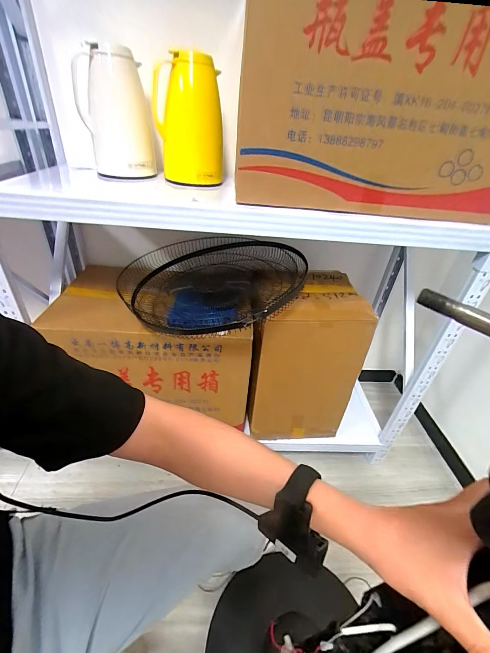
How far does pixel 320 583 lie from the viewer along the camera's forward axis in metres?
0.80

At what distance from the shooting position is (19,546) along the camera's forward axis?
0.38 metres

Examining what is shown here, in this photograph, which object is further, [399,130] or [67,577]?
[399,130]

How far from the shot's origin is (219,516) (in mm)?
497

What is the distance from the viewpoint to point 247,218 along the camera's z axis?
62.6 cm

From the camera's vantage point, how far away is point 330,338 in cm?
83.3

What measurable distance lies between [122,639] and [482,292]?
0.96 metres

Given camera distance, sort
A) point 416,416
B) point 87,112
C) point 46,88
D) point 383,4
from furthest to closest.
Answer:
point 416,416 → point 46,88 → point 87,112 → point 383,4

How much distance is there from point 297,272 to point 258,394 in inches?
16.14

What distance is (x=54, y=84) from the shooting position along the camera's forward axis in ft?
3.00

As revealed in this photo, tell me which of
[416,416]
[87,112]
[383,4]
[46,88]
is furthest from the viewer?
[416,416]

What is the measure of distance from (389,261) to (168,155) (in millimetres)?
870

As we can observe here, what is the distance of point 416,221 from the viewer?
2.170ft

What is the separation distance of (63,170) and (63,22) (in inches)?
14.13

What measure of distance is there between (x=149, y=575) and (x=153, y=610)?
1.71 inches

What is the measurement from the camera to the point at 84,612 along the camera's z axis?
38.9cm

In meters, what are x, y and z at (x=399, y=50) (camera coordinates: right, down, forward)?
(0.254, -0.455, 0.495)

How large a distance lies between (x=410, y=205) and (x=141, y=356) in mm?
753

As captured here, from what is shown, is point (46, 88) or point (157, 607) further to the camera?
point (46, 88)

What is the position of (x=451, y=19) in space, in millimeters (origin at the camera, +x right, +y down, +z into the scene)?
(331, -492, 480)

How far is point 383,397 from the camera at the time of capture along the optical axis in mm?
1531

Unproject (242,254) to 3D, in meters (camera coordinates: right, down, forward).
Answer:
(-0.011, -0.253, 1.061)

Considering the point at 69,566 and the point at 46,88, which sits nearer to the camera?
the point at 69,566
